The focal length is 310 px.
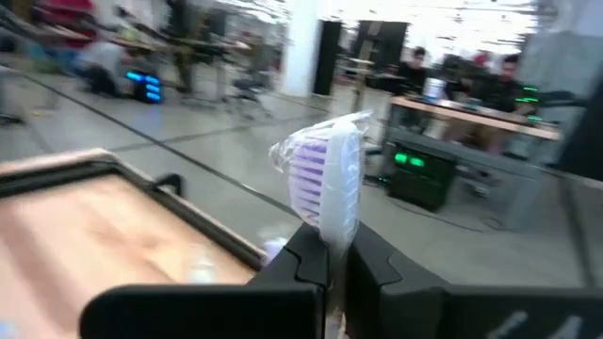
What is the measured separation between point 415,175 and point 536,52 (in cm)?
263.8

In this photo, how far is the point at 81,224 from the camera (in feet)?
1.684

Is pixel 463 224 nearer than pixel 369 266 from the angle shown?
No

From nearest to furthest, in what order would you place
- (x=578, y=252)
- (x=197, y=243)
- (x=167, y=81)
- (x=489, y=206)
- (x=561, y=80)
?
(x=197, y=243), (x=578, y=252), (x=489, y=206), (x=561, y=80), (x=167, y=81)

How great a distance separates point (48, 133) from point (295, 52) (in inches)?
172.68

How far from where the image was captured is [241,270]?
0.467 metres

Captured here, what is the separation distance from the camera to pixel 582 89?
12.051ft

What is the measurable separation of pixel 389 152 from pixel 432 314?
311.1cm

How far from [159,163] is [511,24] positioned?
14.732 ft

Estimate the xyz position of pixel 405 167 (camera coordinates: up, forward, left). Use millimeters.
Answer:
(31, 2797, -953)

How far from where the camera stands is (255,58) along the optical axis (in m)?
4.749

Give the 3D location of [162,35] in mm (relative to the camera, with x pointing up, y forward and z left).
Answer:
(2183, 4904, 2241)

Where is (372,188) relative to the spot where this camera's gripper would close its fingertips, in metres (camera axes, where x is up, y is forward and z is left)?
(-0.159, 2.876, -0.684)

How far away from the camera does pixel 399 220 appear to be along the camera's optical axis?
2.461 metres

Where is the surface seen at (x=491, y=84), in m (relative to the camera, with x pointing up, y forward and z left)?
(0.794, 2.794, -1.748)

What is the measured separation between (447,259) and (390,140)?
130.2 cm

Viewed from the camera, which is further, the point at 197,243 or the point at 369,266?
the point at 197,243

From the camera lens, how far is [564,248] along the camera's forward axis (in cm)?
240.9

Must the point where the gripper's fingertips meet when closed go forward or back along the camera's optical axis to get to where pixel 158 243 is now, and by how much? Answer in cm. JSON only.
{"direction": "forward", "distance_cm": 38.9}

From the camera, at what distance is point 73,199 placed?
0.580m

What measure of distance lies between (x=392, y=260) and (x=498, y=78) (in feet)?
10.958

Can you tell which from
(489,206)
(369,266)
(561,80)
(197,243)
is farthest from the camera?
(561,80)

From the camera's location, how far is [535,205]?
123.17 inches

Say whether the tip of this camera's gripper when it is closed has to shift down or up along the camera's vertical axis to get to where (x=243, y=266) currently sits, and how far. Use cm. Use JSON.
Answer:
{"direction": "down", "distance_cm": 13.1}

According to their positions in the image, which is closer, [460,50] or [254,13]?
[460,50]

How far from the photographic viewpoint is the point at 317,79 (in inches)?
257.05

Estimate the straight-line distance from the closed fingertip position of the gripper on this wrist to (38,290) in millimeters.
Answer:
459
